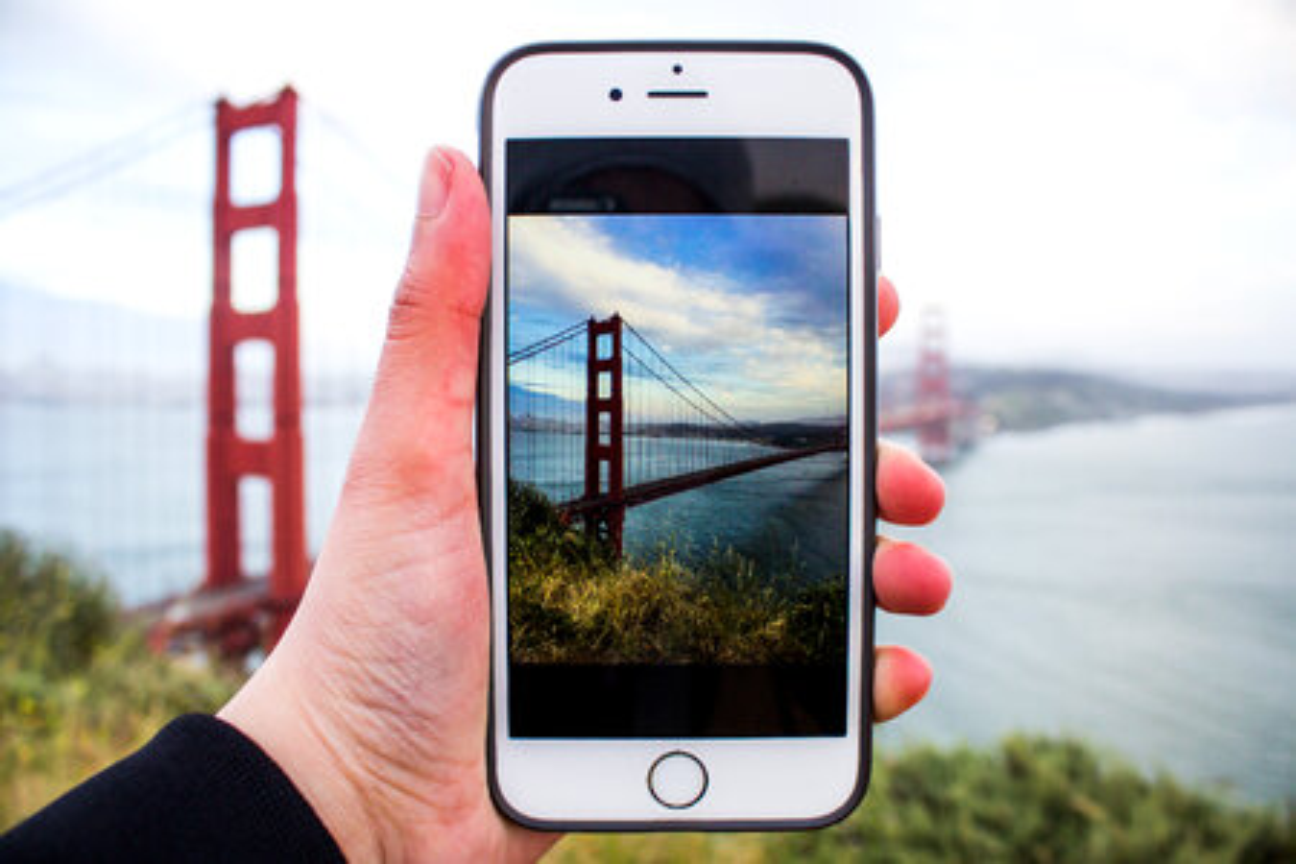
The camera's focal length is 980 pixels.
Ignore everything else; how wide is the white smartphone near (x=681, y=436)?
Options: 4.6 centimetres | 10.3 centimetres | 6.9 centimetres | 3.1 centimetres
6.9 centimetres
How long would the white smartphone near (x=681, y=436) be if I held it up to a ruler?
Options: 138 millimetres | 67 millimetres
138 millimetres
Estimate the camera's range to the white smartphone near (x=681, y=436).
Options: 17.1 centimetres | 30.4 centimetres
17.1 centimetres
